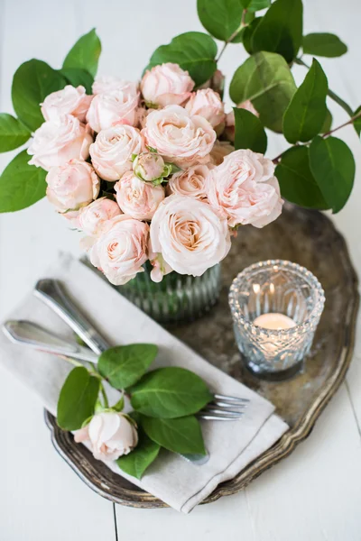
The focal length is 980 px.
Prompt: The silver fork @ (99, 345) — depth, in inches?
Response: About 29.6 in.

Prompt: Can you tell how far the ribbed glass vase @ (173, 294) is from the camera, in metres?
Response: It's roughly 0.762 m from the lens.

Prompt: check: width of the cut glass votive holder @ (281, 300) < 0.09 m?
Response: yep

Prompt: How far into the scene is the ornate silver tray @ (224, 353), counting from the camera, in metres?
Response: Looks like 0.769 m.

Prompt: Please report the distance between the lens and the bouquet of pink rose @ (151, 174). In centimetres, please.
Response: 61.6 cm from the camera.

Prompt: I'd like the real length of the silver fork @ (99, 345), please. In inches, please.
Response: around 7.5 in

